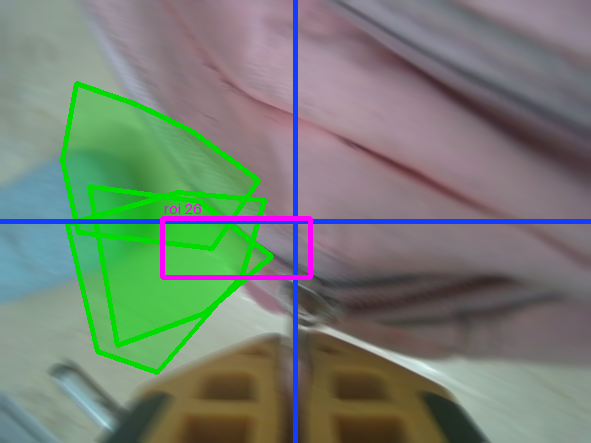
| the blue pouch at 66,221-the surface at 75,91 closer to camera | blue pouch at 66,221 |
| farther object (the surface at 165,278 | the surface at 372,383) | surface at 165,278 |
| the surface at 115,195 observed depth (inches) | 6.7 |
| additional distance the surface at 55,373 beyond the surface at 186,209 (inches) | 1.9 |
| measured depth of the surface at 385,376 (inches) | 2.7 |
